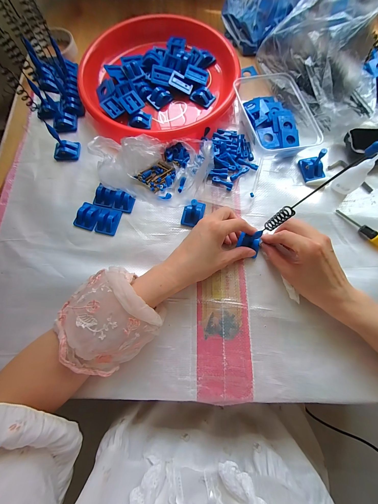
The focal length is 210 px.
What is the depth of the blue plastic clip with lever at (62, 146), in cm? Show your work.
Edges: (44, 123), (80, 145)
Real span ≈ 7.4 cm
Span in pixels = √((80 - 44)² + (145 - 123)²) = 42 px
Distance = focal length · real span / span in pixels = 210 · 7.4 / 42 = 37.0 cm
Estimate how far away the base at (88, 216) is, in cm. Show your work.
Edges: (92, 204), (82, 229)
Real span ≈ 4.5 cm
Span in pixels = √((92 - 82)² + (229 - 204)²) = 27 px
Distance = focal length · real span / span in pixels = 210 · 4.5 / 27 = 35.0 cm
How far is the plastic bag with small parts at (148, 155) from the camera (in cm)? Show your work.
Edges: (88, 149), (213, 160)
Real span ≈ 20.7 cm
Span in pixels = √((213 - 88)² + (160 - 149)²) = 125 px
Distance = focal length · real span / span in pixels = 210 · 20.7 / 125 = 34.8 cm
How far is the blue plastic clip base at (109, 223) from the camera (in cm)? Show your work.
Edges: (112, 209), (104, 234)
Real span ≈ 4.4 cm
Span in pixels = √((112 - 104)² + (234 - 209)²) = 26 px
Distance = focal length · real span / span in pixels = 210 · 4.4 / 26 = 35.5 cm
